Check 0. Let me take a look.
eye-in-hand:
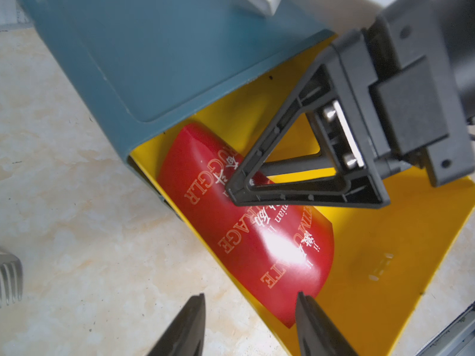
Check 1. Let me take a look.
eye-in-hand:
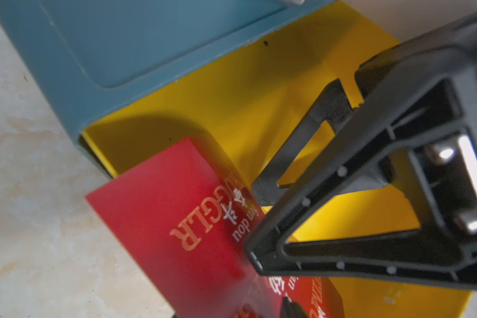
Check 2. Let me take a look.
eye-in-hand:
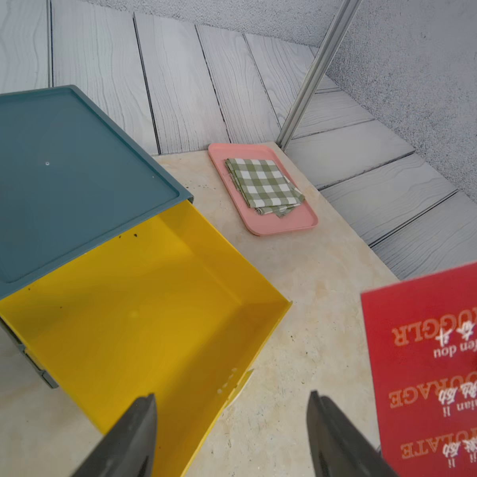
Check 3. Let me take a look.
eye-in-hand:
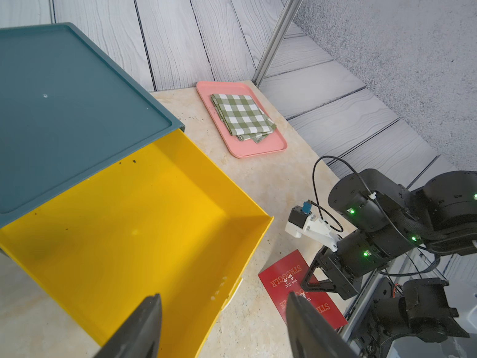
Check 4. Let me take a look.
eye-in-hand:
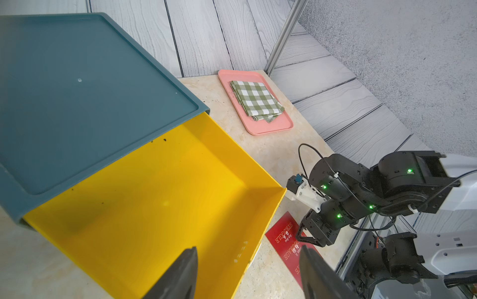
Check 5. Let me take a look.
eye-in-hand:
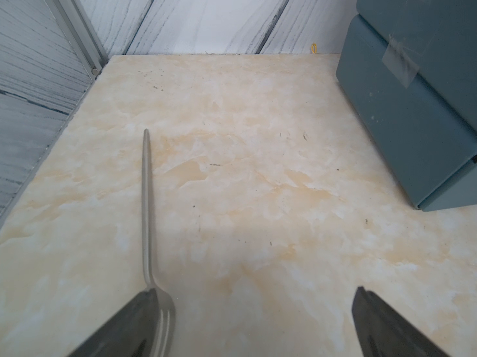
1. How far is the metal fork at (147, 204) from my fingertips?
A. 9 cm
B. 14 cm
B
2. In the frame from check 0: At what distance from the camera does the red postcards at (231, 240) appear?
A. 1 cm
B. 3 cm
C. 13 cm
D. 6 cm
C
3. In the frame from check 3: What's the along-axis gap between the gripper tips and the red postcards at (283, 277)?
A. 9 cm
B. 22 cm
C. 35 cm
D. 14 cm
B
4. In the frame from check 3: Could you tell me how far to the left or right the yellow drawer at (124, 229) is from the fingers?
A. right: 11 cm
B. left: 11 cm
B
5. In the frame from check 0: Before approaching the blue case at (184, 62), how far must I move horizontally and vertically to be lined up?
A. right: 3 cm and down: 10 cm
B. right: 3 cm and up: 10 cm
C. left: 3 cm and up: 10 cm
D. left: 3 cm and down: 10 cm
C
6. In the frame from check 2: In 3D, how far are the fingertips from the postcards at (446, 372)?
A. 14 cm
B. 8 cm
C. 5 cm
A
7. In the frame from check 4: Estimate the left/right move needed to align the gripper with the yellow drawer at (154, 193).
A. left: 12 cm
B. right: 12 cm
A
